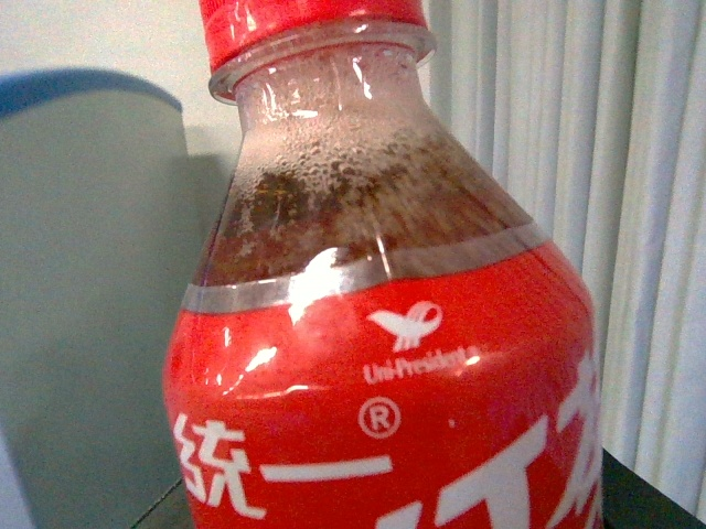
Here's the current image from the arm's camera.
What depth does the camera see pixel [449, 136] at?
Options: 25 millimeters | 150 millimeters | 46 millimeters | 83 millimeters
83 millimeters
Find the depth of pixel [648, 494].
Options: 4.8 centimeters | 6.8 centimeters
6.8 centimeters
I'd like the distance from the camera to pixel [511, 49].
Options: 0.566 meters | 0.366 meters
0.566 meters
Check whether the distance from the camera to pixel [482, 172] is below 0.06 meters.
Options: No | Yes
No
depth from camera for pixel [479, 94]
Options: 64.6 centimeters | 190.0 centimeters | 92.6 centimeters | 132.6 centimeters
64.6 centimeters
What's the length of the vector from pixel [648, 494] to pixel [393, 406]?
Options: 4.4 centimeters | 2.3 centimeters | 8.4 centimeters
4.4 centimeters
